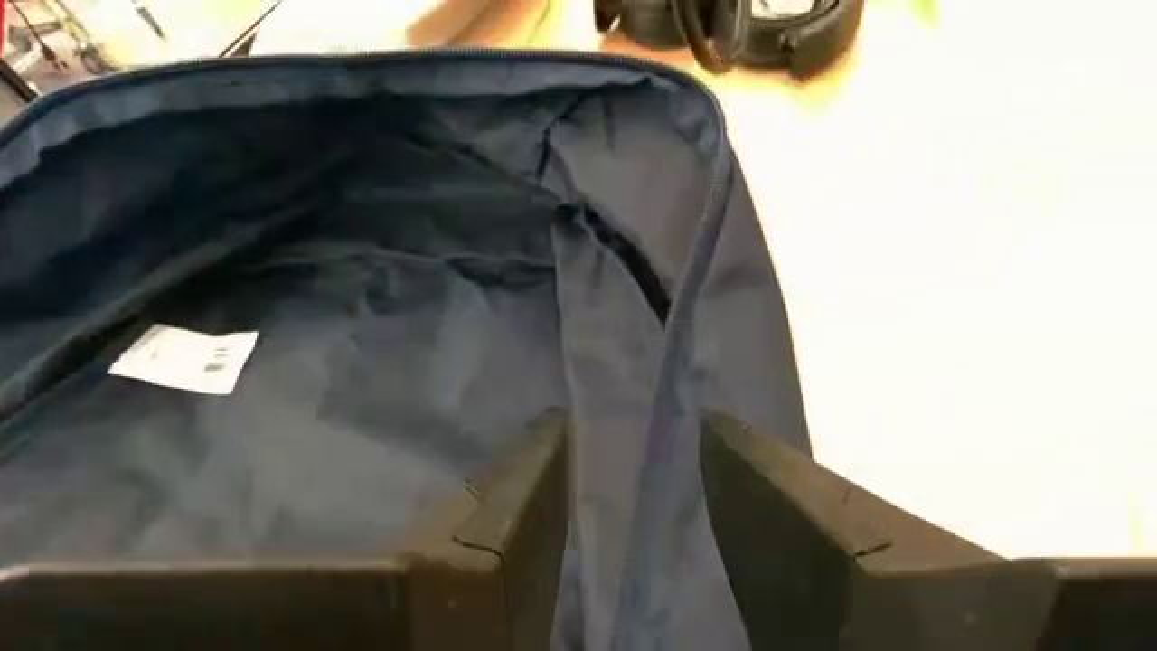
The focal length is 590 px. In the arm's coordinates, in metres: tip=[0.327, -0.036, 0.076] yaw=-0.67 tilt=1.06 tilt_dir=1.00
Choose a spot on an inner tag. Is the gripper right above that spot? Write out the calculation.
Inner tag: at (185, 358)
Going straight down, the gripper lands at: (659, 537)
Error right in the image ≈ -0.210 m
Error up in the image ≈ 0.106 m
Image right, in the arm's axes = (cos(yaw), sin(yaw)) = (cos(-0.67), sin(-0.67)) = (0.784, -0.621)
Image up, in the arm's axes = (-sin(yaw), cos(yaw)) = (0.621, 0.784)
Move = error right × image right + error up × image up = -0.210 × (0.784, -0.621) + 0.106 × (0.621, 0.784) = (-0.099, 0.214) m
Goal = tip + move = (0.327, -0.036) + (-0.099, 0.214) = (0.228, 0.178) m
Length of the move = √((-0.099)² + 0.214²) = 0.236 m
Lined up (within 0.02 m)? 0.236 ≥ 0.02, so no
